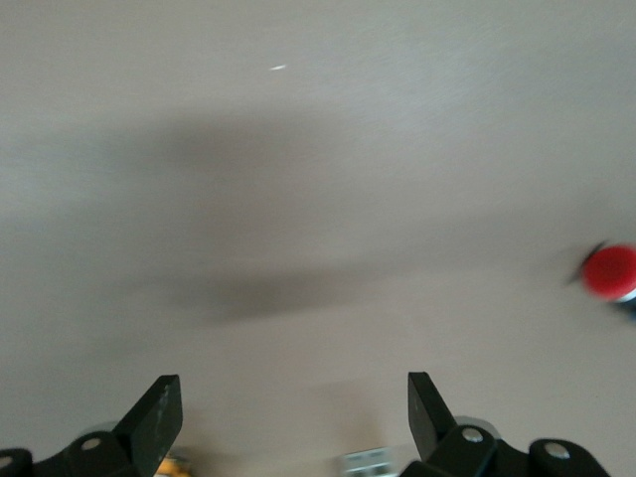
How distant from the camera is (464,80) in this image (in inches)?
9.05

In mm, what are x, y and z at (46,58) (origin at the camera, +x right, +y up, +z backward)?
(-155, 103, -216)

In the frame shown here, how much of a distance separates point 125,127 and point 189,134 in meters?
0.038

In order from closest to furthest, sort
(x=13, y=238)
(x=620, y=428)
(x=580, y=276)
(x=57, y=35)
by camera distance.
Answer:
(x=57, y=35), (x=13, y=238), (x=580, y=276), (x=620, y=428)

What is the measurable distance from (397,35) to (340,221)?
0.377 feet

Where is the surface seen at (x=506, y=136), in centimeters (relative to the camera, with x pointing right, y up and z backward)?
(11.7, 6.5, -24.1)

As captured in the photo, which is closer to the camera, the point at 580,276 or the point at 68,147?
the point at 68,147

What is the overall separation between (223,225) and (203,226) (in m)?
0.013

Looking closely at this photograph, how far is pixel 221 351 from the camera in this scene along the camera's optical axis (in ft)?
0.901

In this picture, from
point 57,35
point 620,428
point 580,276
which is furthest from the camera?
point 620,428

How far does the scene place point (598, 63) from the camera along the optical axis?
0.230 metres

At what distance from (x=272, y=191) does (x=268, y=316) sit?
0.088m

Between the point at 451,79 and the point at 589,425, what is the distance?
0.296 meters

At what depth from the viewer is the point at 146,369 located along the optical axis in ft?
0.907

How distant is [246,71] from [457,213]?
15.9 cm

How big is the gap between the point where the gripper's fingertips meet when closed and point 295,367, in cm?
12.3

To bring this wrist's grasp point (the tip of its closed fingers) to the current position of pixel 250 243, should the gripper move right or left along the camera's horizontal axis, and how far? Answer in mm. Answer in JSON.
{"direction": "left", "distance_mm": 35}

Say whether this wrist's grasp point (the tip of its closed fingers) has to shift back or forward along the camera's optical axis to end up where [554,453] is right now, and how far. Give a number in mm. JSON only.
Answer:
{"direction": "back", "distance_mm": 70}

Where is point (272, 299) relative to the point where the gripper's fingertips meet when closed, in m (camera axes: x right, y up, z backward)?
(-0.022, 0.019, -0.102)

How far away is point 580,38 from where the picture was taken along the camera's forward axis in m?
0.225

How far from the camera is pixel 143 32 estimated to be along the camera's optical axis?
214 millimetres

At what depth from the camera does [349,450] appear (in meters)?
0.306

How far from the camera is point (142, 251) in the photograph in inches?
9.90

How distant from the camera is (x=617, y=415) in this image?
1.013 feet

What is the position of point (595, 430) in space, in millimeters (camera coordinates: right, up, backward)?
(226, -156, -312)

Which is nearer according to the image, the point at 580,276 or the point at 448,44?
the point at 448,44

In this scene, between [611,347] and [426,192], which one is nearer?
[426,192]
